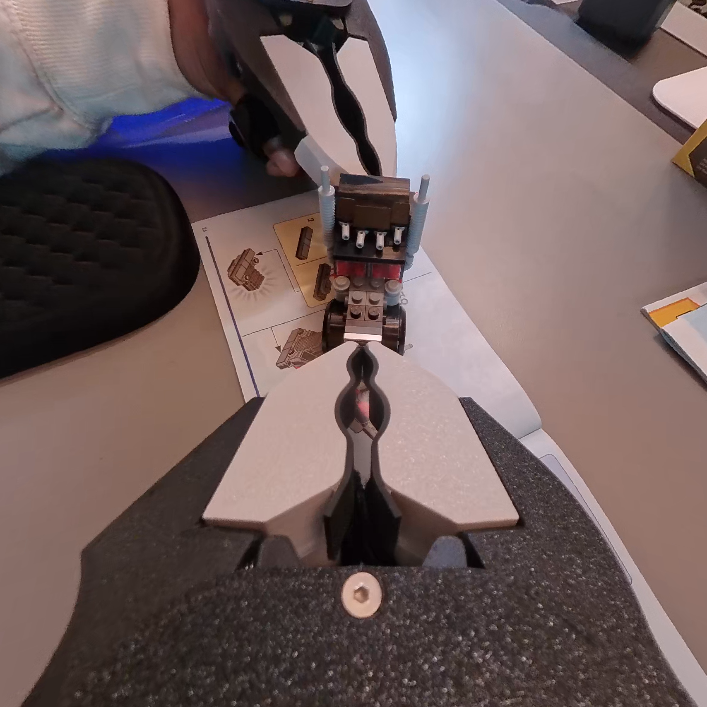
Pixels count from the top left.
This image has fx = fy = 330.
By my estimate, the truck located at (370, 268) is 15.4 cm from the camera.
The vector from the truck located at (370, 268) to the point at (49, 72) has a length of 19.2 cm.
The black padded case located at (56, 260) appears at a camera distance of 17.9 cm.
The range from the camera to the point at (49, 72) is 18.0 cm.
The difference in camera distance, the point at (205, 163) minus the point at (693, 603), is 12.2 cm.
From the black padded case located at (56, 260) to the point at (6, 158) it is 8.7 cm.
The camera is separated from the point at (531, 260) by 20.4 cm.
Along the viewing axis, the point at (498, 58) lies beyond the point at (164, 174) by 7.2 cm.
